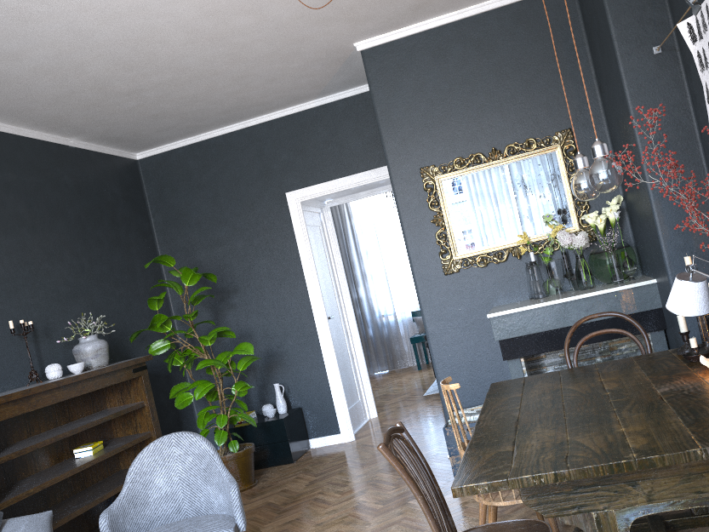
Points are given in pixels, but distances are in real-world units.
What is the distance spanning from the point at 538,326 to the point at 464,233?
96cm

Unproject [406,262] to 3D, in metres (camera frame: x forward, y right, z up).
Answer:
(11.13, 0.77, 0.05)

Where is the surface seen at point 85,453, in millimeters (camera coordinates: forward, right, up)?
(5036, -1806, -1258)

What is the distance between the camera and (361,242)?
1130cm

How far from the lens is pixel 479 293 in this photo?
5241 millimetres

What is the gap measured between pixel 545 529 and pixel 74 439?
3803 millimetres

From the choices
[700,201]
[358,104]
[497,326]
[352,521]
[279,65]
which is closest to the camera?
[700,201]

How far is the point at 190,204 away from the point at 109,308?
1360 mm

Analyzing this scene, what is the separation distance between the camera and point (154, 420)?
219 inches

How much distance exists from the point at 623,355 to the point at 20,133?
14.8 ft

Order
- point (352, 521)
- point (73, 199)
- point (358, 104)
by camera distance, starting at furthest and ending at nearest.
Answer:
point (358, 104) > point (73, 199) > point (352, 521)

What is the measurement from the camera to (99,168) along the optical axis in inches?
254

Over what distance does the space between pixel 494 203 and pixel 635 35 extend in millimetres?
1549

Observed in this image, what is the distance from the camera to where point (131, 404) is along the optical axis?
18.1 feet

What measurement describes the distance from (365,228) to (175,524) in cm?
799

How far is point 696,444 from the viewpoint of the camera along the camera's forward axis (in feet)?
6.27

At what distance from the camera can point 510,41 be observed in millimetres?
5147

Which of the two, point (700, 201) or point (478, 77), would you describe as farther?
point (478, 77)

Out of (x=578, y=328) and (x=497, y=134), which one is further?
(x=497, y=134)

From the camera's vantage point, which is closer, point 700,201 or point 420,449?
point 700,201

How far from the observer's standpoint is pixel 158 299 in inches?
232

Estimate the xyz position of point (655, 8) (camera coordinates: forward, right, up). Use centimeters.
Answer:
(390, 154, 131)

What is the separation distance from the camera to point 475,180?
17.1 ft
